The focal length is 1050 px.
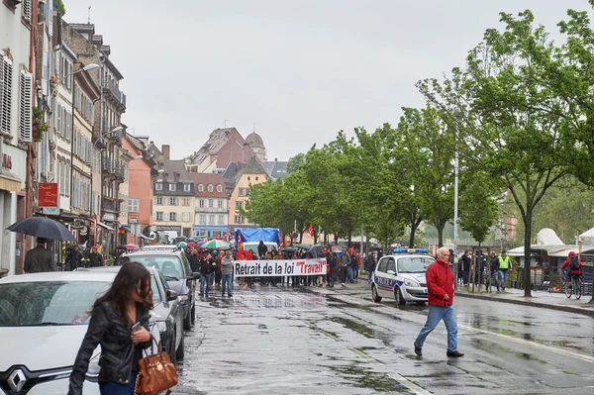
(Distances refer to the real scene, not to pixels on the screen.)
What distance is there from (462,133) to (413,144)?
12737mm

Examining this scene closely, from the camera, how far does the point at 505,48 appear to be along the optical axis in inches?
1560

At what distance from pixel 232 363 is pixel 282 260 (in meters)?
37.4

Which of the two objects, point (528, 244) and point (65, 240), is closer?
point (65, 240)

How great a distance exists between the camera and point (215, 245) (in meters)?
73.1

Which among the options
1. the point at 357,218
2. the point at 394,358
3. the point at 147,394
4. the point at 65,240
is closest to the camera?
the point at 147,394

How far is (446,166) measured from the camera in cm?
5475

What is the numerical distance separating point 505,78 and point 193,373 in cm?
2409

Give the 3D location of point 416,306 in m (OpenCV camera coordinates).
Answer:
(3.68, 3.36, 32.38)

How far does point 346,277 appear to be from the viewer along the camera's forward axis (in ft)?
186

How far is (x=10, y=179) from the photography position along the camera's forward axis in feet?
89.8

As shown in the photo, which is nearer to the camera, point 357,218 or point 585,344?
point 585,344

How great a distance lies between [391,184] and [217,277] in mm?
14584

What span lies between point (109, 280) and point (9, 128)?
1941 centimetres

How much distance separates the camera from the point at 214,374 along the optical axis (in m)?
13.9

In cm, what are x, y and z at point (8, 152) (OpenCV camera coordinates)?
(-798, -123, 2905)

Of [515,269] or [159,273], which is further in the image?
[515,269]

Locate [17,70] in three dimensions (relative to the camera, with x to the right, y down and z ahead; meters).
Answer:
(-7.94, -3.60, 29.80)

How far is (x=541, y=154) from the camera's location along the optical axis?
1398 inches

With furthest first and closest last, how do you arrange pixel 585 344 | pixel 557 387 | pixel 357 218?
pixel 357 218 > pixel 585 344 > pixel 557 387

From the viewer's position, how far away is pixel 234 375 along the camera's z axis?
13719 mm

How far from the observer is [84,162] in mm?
70000

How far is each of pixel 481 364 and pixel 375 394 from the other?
12.0 feet
